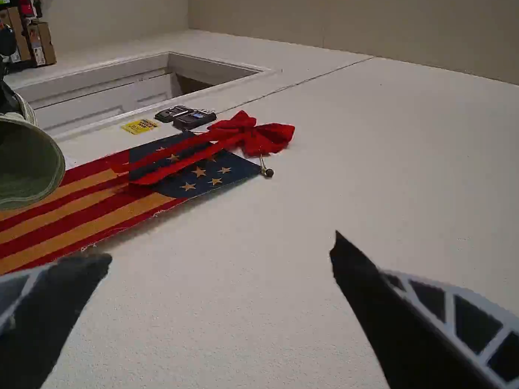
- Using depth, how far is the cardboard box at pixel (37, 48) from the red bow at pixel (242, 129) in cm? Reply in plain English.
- My estimate is 161 cm.
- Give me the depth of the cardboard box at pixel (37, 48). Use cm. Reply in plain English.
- It's about 204 cm away.
